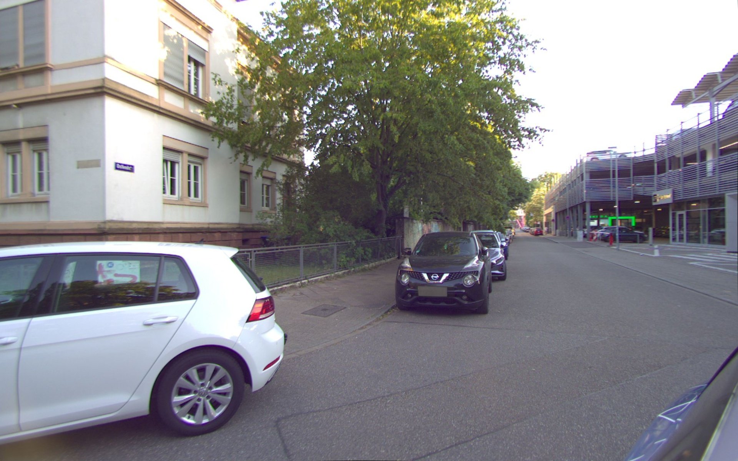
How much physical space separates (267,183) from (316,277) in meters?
9.50

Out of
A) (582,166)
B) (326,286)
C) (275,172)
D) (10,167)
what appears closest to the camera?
(326,286)

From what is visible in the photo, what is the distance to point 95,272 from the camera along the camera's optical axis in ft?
11.5

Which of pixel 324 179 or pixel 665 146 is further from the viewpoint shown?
pixel 665 146

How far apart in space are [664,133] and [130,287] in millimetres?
38533

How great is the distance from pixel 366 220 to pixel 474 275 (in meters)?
10.7

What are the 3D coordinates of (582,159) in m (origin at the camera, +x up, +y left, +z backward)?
(7.54, -25.56, -44.66)

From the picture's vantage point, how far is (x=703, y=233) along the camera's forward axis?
29128 mm

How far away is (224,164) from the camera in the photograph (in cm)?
1439

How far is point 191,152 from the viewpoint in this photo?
42.4 feet

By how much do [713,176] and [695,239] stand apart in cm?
556

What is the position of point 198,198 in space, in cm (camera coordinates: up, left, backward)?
(94, 583, -1341)

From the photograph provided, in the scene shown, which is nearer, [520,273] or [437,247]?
[437,247]

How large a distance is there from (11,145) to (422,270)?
486 inches

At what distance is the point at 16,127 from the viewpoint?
1074 centimetres

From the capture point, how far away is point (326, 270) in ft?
38.5

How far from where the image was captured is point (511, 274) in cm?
1271

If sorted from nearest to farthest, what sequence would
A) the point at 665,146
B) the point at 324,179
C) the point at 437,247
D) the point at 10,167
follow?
the point at 437,247
the point at 10,167
the point at 324,179
the point at 665,146

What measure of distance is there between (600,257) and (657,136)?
17.5m

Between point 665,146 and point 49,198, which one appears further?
point 665,146

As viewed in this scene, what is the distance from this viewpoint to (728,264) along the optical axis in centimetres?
1501

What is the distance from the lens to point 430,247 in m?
9.46

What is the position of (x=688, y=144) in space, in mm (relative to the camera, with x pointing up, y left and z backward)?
(5864, -24193, -28470)
